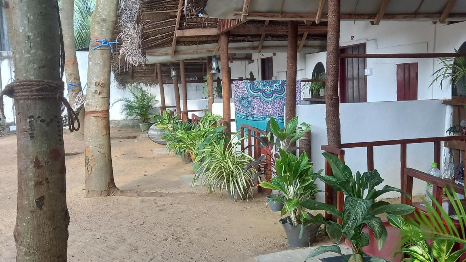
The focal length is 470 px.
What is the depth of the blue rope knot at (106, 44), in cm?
637.3
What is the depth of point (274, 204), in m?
5.449
